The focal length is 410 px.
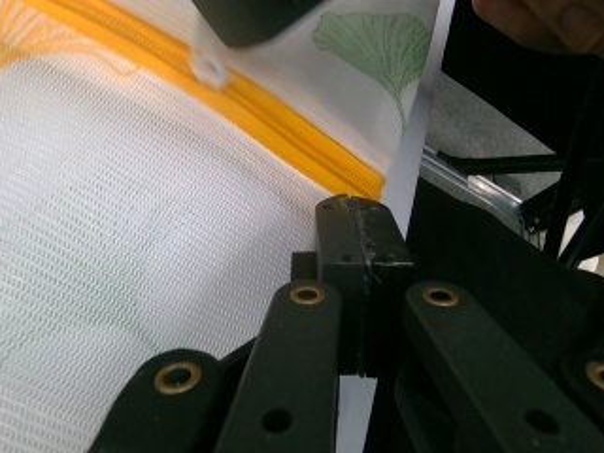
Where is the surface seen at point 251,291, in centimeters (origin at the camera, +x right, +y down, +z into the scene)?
(-1.2, 1.5, 9.6)

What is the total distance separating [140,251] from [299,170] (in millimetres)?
47

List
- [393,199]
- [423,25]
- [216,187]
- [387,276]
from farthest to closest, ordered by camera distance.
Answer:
[423,25] > [393,199] > [216,187] > [387,276]

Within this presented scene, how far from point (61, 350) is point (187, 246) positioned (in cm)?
3.2

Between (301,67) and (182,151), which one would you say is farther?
(301,67)

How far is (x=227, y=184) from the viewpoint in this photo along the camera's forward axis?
105mm

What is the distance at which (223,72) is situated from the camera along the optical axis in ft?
0.39

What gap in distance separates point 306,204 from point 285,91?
0.124 feet

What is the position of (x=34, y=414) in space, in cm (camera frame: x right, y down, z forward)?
(-4.6, 3.2, 7.1)

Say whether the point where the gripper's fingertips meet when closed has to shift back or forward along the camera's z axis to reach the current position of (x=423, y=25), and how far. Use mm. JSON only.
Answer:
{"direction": "forward", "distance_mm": 59}

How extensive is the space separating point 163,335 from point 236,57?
83 mm

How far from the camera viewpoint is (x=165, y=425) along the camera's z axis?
47 mm

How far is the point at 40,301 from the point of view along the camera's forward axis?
0.08 meters

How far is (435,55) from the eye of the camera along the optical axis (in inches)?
6.87

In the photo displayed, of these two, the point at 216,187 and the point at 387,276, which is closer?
the point at 387,276

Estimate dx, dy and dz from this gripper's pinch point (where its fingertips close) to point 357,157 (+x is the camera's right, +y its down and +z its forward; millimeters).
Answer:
(6, -29, 12)

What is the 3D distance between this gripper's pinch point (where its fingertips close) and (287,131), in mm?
38

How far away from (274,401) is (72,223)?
2.48 inches

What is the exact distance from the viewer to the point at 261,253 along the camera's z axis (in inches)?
3.96

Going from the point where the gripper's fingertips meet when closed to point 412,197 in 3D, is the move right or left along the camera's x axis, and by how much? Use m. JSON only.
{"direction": "right", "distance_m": 0.026}

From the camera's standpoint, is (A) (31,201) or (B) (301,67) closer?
(A) (31,201)

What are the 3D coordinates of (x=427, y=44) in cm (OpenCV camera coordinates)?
(5.2, -7.5, 16.8)

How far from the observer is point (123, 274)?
0.283 feet

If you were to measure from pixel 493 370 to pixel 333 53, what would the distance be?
0.12 m

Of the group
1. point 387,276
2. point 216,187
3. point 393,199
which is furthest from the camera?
point 393,199

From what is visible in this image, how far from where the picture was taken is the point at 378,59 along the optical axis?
150mm

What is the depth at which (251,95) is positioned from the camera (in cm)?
11.8
